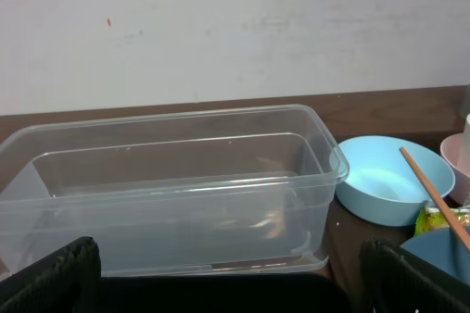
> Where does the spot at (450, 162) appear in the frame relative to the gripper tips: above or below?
In the frame, the spot at (450, 162) is above the gripper tips.
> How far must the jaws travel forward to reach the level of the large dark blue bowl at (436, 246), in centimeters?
Roughly 10.7 centimeters ahead of the tips.
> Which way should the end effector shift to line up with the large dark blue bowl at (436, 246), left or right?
The large dark blue bowl at (436, 246)? right.
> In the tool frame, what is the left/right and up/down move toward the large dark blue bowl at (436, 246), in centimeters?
Shift 16.5 centimeters to the right and 10.3 centimeters down.
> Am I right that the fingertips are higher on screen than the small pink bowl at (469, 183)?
No.
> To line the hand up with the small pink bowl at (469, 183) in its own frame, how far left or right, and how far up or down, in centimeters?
In the gripper's frame, pointing the fingers straight at the small pink bowl at (469, 183) calls for a shift of 23.9 centimeters to the right and 9.1 centimeters down.
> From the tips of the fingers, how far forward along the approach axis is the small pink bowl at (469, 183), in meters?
0.179 meters or so.
